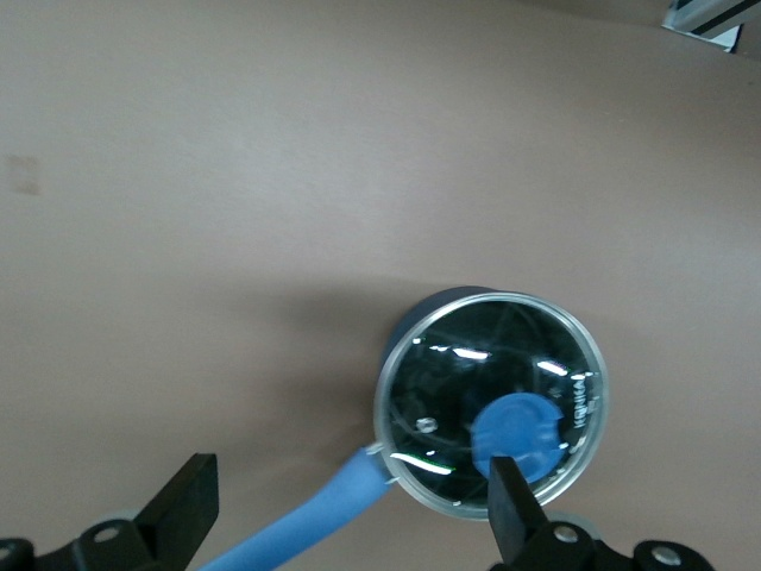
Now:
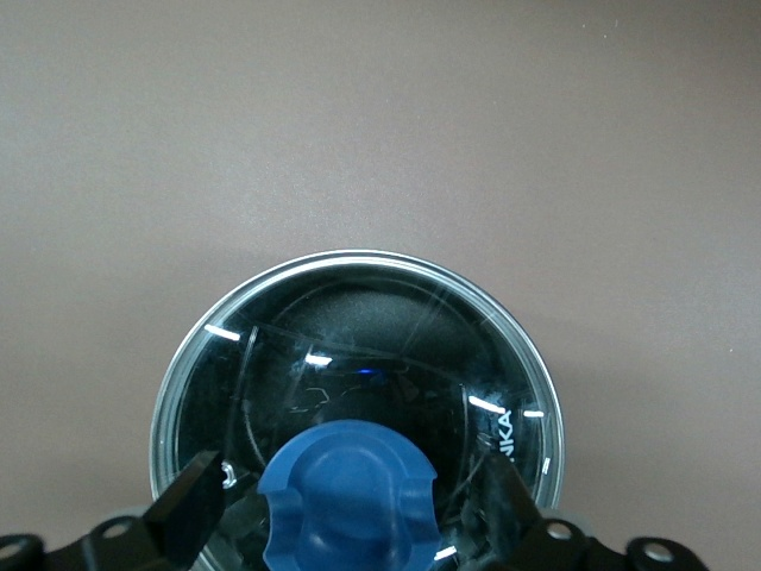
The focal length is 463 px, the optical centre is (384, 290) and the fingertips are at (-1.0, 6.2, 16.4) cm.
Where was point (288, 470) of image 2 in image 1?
[486, 419]
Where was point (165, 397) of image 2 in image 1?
[387, 381]
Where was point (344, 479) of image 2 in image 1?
[512, 421]
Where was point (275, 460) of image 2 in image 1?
[480, 414]
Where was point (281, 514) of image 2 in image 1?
[483, 440]
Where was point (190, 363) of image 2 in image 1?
[401, 359]
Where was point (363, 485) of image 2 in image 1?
[520, 424]
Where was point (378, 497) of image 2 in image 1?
[527, 429]
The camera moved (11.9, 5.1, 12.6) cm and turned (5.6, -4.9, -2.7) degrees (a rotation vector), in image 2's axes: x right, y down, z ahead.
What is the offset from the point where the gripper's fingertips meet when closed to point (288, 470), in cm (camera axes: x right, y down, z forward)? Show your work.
In image 1: (486, 419)
Lens distortion: small
Corrected for the turn = (486, 419) rotated by (-5.6, 4.9, 2.7) degrees = (525, 479)
Shift in x = 525 - 288 = 237 px
Pixels from centre = 525 - 384 = 141 px
Depth = (focal length · move right - pixels from centre · move ahead) / shift = (463 · 11.9 - 141 · 12.6) / 237 = (5509.7 - 1776.6) / 237 = 3733.1 / 237 = 15.8 cm
Right of the camera = (x - centre x) · depth / focal length = (288 - 384) · 15.8 / 463 = -3.3 cm
Down from the camera = (y - centre y) · depth / focal length = (470 - 290) · 15.8 / 463 = 6.1 cm
From the fingertips = (right, down, depth) - fingertips = (-3.3, 6.1, 15.8) - (-1.0, 6.2, 16.4) = (-2.3, -0.1, -0.6) cm
Between the fingers? maybe
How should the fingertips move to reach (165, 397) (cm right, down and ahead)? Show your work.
In image 1: (387, 381)
Lens distortion: small
Corrected for the turn = (387, 381) rotated by (-5.6, 4.9, 2.7) degrees = (422, 431)
Shift in x = 422 - 165 = 257 px
Pixels from centre = 422 - 384 = 38 px
Depth = (focal length · move right - pixels from centre · move ahead) / shift = (463 · 11.9 - 38 · 12.6) / 257 = (5509.7 - 478.8) / 257 = 5030.9 / 257 = 19.6 cm
Right of the camera = (x - centre x) · depth / focal length = (165 - 384) · 19.6 / 463 = -9.3 cm
Down from the camera = (y - centre y) · depth / focal length = (397 - 290) · 19.6 / 463 = 4.5 cm
From the fingertips = (right, down, depth) - fingertips = (-9.3, 4.5, 19.6) - (-1.0, 6.2, 16.4) = (-8.3, -1.7, 3.2) cm
Between the fingers? no
